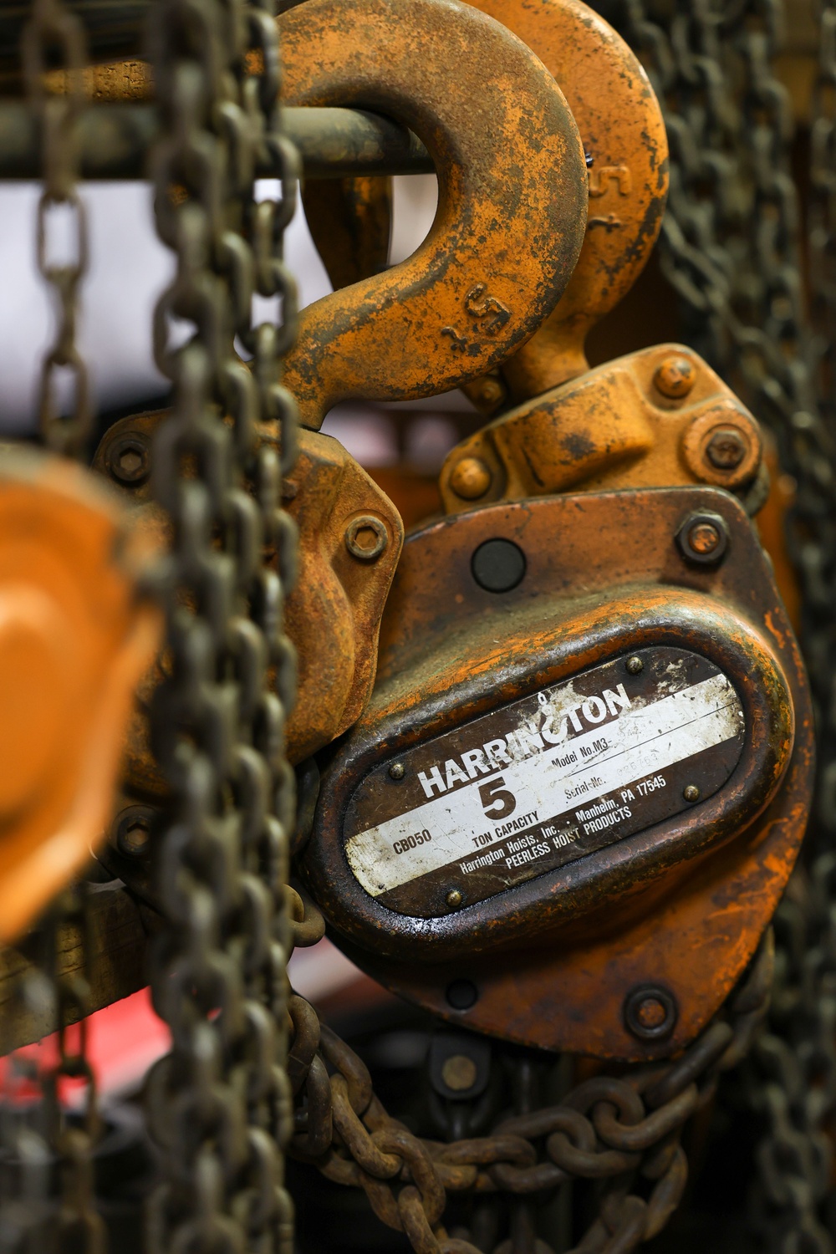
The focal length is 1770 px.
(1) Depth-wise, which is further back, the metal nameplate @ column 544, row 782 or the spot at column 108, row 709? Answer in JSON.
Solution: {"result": "metal nameplate @ column 544, row 782"}
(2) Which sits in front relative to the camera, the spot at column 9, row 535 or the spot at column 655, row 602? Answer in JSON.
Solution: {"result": "spot at column 9, row 535"}
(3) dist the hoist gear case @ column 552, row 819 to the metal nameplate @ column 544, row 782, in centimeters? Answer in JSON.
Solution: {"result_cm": 1.3}
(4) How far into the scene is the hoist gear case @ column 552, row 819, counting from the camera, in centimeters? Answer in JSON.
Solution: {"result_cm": 60.7}
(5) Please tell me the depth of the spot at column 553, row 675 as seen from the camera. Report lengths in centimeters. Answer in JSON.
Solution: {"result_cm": 60.6}
